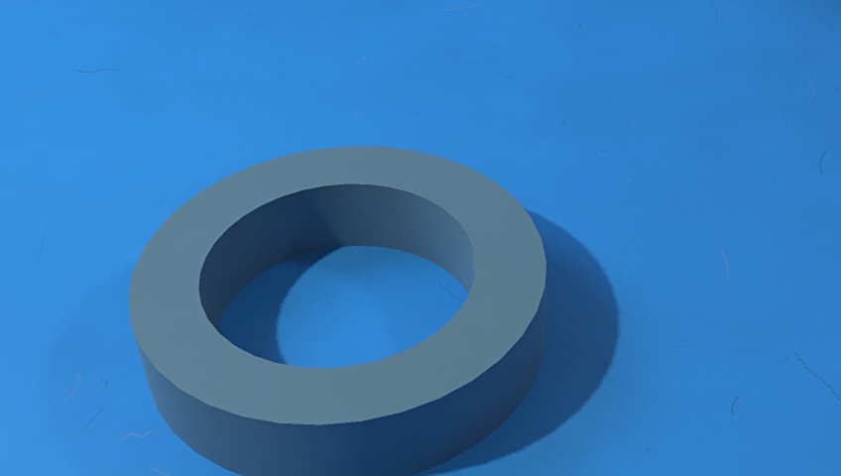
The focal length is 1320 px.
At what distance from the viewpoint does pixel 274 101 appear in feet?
1.539

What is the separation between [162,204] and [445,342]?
134 millimetres

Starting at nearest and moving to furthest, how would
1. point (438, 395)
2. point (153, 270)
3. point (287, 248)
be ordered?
point (438, 395)
point (153, 270)
point (287, 248)

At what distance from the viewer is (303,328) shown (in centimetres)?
37.8

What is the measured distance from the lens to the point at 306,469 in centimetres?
32.8

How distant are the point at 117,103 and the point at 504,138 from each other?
5.58 inches

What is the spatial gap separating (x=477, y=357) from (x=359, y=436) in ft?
0.118

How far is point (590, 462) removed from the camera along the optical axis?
0.333m

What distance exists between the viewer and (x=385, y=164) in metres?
0.396

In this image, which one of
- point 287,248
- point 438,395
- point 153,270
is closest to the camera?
point 438,395

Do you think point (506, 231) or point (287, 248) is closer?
point (506, 231)

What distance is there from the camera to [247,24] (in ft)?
1.680

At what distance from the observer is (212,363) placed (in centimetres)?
33.5

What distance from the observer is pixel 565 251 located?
15.61 inches

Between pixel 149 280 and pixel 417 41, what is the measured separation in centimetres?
17.4

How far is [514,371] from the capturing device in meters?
0.339

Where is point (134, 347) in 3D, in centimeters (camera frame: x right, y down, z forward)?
(-8.2, 3.1, 37.6)

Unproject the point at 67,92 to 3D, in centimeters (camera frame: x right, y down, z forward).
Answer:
(-12.9, -5.3, 48.2)

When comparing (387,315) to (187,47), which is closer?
(387,315)

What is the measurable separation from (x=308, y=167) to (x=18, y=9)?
20.0 cm

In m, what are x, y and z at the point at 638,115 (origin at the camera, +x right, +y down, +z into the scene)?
(0.074, -0.042, 0.449)

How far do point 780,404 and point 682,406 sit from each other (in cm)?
2.5

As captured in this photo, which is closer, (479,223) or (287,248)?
(479,223)
